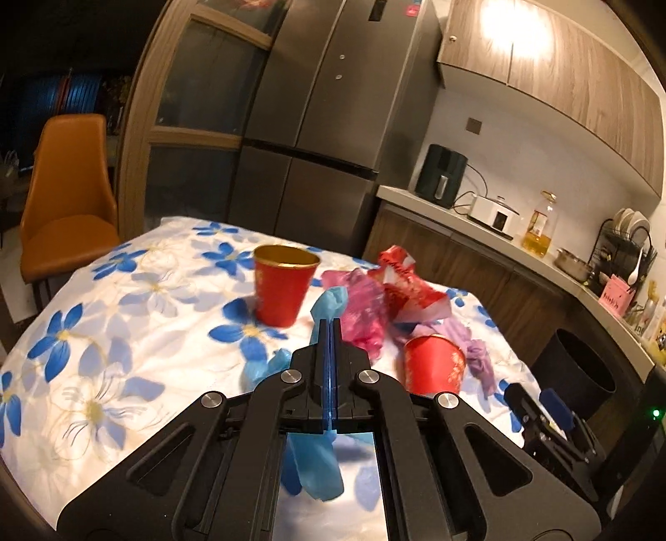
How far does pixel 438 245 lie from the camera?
3.028ft

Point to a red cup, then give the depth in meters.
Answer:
(283, 286), 0.260 meters

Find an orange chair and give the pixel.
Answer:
[67, 199]

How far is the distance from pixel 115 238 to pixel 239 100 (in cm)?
89.2

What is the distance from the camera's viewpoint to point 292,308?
0.281 metres

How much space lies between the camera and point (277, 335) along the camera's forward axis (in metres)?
0.272

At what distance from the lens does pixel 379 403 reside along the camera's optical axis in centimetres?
6.8

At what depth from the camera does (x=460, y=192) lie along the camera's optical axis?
1.247 metres

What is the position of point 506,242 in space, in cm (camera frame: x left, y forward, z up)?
(-65.4, 77.8, 8.5)

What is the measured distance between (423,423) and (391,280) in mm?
271

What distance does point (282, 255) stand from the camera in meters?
0.301

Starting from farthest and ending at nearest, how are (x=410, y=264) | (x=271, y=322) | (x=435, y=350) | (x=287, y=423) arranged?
(x=410, y=264) → (x=271, y=322) → (x=435, y=350) → (x=287, y=423)

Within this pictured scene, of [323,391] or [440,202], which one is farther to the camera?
[440,202]

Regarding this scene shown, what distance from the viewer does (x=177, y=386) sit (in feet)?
0.542

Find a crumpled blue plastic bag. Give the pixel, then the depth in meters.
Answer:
(330,301), 0.130 meters

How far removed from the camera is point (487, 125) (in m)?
1.101

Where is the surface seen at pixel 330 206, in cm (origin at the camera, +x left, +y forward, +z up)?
(0.0, 95.9, 22.7)

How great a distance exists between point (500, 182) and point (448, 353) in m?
1.358

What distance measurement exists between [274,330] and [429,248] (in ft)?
2.683

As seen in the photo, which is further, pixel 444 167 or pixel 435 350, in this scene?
pixel 444 167
